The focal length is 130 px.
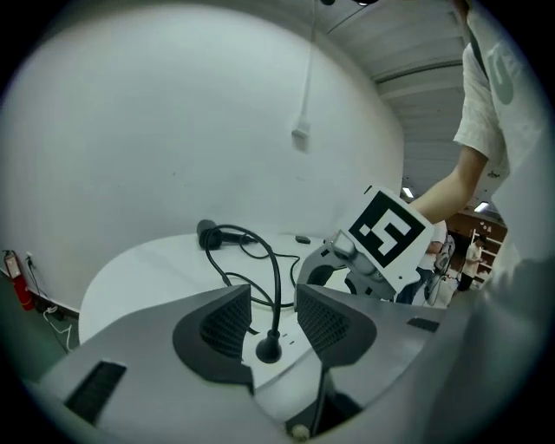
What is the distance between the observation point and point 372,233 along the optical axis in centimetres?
10.2

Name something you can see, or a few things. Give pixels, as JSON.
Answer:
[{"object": "thin black cord", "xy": [276, 278]}, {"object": "small black rounded plug", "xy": [268, 349]}]

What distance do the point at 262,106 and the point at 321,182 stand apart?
526 millimetres

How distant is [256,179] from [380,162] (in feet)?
4.362

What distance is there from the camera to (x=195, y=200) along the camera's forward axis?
1.590 ft

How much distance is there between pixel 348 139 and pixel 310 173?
464 mm

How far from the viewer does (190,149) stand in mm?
427

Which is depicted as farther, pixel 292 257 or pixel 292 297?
pixel 292 257

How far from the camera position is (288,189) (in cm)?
66.6

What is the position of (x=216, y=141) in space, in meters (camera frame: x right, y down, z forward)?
(-0.249, -0.332, 0.464)

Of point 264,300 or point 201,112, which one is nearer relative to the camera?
point 264,300

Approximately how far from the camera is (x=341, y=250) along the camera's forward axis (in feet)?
0.414

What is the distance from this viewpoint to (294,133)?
60.4 cm

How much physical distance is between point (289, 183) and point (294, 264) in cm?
42.9

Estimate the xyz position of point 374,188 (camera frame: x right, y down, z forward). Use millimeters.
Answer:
(90, -31, 104)

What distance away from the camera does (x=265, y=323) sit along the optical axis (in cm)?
18.2

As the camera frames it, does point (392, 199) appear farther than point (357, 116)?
No

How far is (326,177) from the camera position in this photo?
30.25 inches
